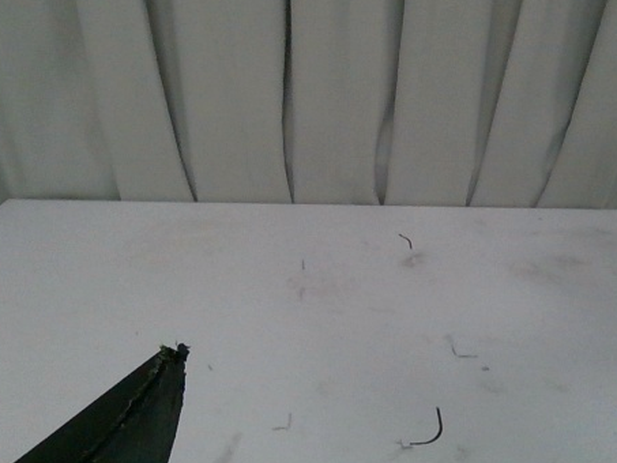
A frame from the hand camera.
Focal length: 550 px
Let me know the depth of pixel (601, 135). Use metres. Answer in a sentence.
Looking through the camera, pixel (601, 135) is about 0.595 metres away.
Of pixel (37, 191) and pixel (516, 304), which sits deeper in the scene? Answer in a sentence.
Of the two, pixel (37, 191) and pixel (516, 304), the farther is pixel (37, 191).
Let me know the depth of pixel (452, 26). Use metres. Answer in a sentence.
The estimated depth of pixel (452, 26) from the camera is 0.535 metres.
